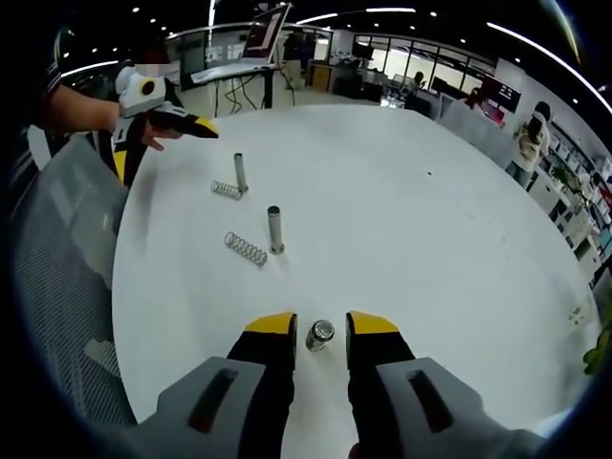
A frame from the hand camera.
Determine whether the point at (183, 266) is positioned at a distance of less than 0.4 m from the camera. (Y/N)
Y

Which object, the point at (207, 143) or the point at (301, 231), has more distance to the camera? Reply in plain English.
The point at (207, 143), I'd say.

By how much does the camera's distance to the point at (289, 127) exceed its distance to the point at (372, 253)? [meters] Reply in plain English.
Estimated 0.241 m.

What depth would a depth sensor at the camera report for the point at (238, 276)? [meters] Reply in plain English.
Close to 0.190 m.

Checking: how far is the point at (336, 220) from my camera right now? [meters] Reply in plain English.
Its depth is about 0.257 m.

